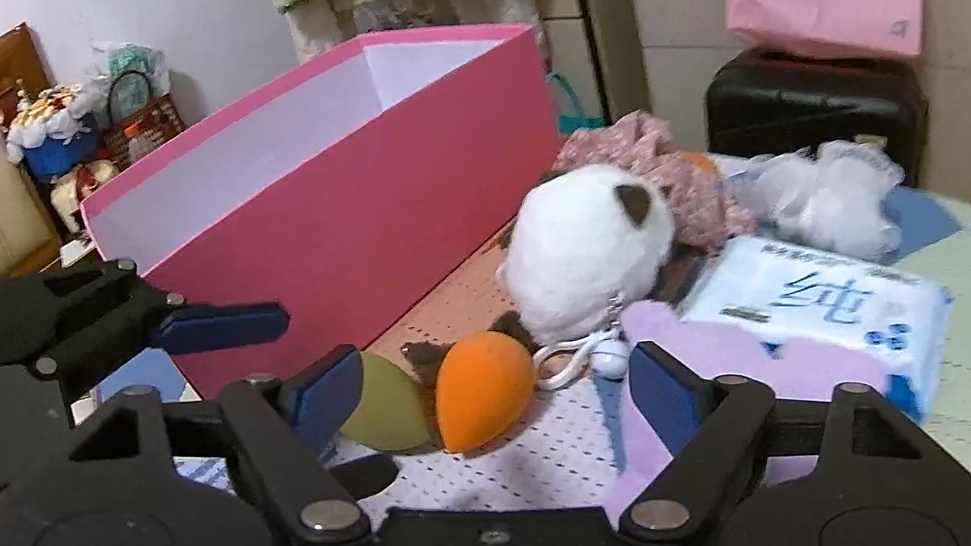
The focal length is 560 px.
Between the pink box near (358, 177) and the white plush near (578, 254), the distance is 11.8 cm.
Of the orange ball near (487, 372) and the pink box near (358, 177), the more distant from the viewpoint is the pink box.
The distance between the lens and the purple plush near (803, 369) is 17.5 cm.
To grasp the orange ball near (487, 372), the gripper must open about 4.3 cm.
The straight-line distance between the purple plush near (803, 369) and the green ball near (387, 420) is 16.7 cm.
